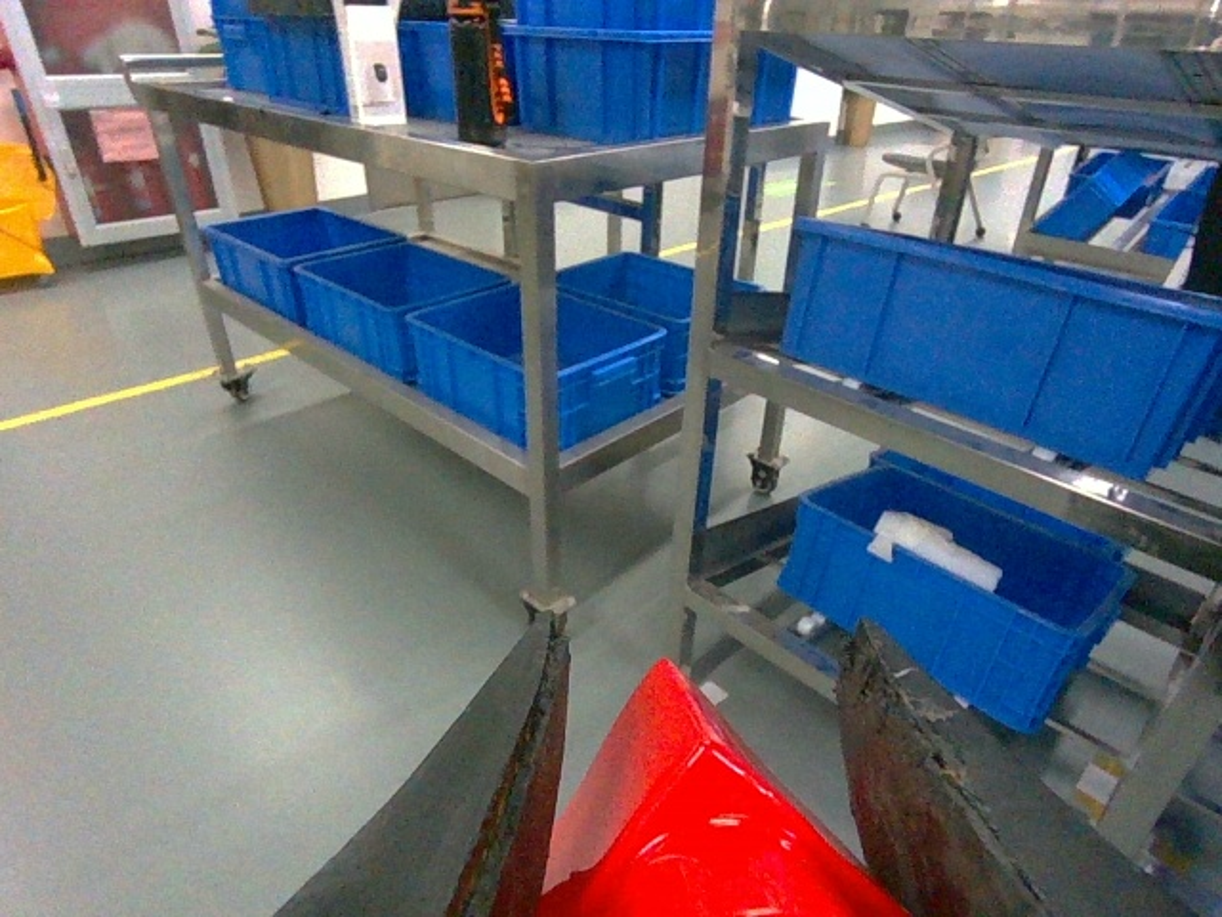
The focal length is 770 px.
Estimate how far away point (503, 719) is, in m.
0.08
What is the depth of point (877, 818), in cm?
8.3
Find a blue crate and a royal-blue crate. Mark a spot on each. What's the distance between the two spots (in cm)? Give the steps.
Blue crate: at (1003, 648), depth ≈ 100.6 cm
Royal-blue crate: at (1096, 367), depth ≈ 76.5 cm
Offset in the image plane ≈ 33.7 cm
Depth offset = 100.6 - 76.5 = 24.1 cm
Straight-line distance = sqrt(offset in the image plane^2 + depth offset^2) = sqrt(33.7^2 + 24.1^2) = 41.4 cm
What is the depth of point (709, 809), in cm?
8.1
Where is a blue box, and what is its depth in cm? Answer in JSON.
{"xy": [646, 287], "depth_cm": 189.1}
